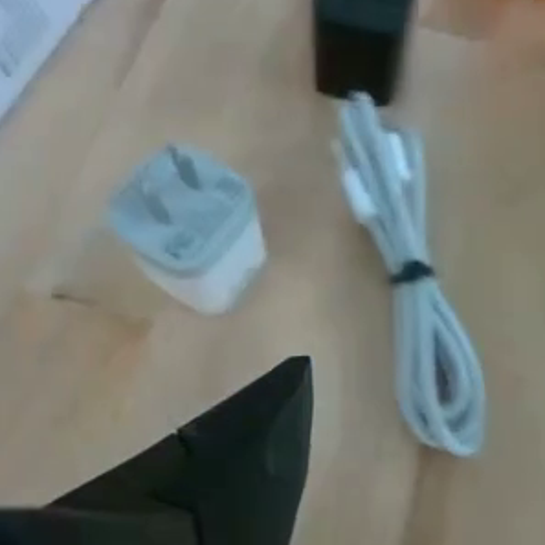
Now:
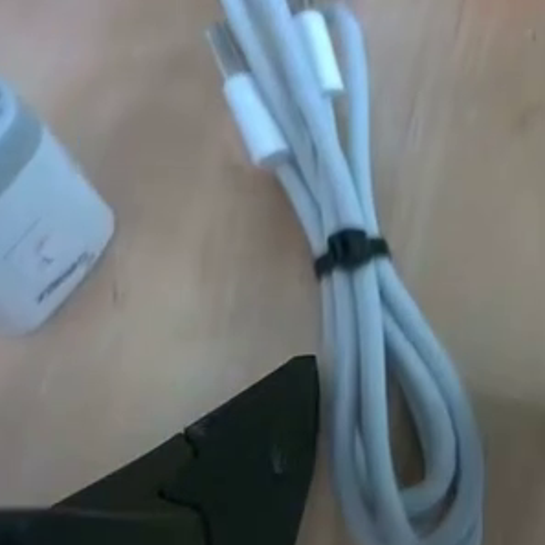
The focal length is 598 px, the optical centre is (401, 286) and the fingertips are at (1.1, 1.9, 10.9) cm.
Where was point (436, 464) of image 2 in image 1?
[459, 394]
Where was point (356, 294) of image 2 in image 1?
[416, 298]
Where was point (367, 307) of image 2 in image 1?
[420, 303]
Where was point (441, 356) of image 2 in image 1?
[462, 336]
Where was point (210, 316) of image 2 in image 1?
[322, 306]
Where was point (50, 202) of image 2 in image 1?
[245, 238]
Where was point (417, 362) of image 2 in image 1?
[448, 336]
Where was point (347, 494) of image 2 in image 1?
[409, 411]
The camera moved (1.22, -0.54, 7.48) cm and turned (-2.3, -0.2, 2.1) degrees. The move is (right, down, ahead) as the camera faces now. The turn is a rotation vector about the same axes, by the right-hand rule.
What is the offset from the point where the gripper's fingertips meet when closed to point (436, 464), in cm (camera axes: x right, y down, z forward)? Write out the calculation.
Match in image 1: (459, 394)
Lens distortion: small
With the camera's turn undone = (459, 394) rotated by (2.3, 0.2, -2.1) degrees = (464, 367)
Shift in y = 367 - 464 = -97 px
Pixels from centre = 367 - 286 = 81 px
Depth = (focal length × move down - pixels from centre × move ahead) / shift = (598 × (-0.54) - 81 × 7.48) / (-97) = (-322.92 - 605.88) / (-97) = -928.8 / (-97) = 9.6 cm
Right of the camera = (x - centre x) × depth / focal length = (436 - 401) × 9.6 / 598 = 0.6 cm
Down from the camera = (y - centre y) × depth / focal length = (464 - 286) × 9.6 / 598 = 2.9 cm
Offset = (right, down, depth) - fingertips = (0.6, 2.9, 9.6) - (1.1, 1.9, 10.9) = (-0.5, 1.0, -1.3) cm
Is that point where the fingertips would close? yes
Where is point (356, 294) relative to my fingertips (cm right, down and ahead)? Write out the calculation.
Match in image 1: (416, 298)
Lens distortion: small
With the camera's turn undone = (416, 298) rotated by (2.3, 0.2, -2.1) degrees = (418, 273)
Shift in x = 418 - 356 = 62 px
Pixels from centre = 418 - 401 = 17 px
Depth = (focal length × move right - pixels from centre × move ahead) / shift = (598 × 1.22 - 17 × 7.48) / 62 = (729.56 - 127.16) / 62 = 602.4 / 62 = 9.7 cm
Right of the camera = (x - centre x) × depth / focal length = (356 - 401) × 9.7 / 598 = -0.7 cm
Down from the camera = (y - centre y) × depth / focal length = (294 - 286) × 9.7 / 598 = 0.1 cm
Offset = (right, down, depth) - fingertips = (-0.7, 0.1, 9.7) - (1.1, 1.9, 10.9) = (-1.8, -1.8, -1.2) cm
Is that point where the fingertips would close? no
